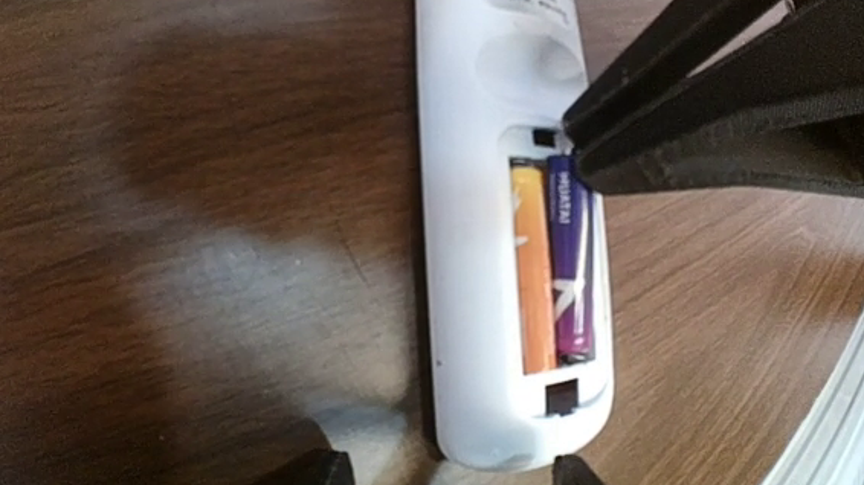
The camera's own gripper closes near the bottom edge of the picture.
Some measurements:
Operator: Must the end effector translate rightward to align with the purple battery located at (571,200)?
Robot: Yes.
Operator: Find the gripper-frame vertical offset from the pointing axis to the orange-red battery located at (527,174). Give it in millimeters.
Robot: Shift 50 millimetres up.
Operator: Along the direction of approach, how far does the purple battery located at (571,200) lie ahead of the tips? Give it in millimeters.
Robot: 37 millimetres ahead.
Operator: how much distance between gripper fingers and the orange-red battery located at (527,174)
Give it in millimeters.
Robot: That's about 64 millimetres.
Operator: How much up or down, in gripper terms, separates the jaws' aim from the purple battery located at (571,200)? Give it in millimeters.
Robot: Should be 44 millimetres up.
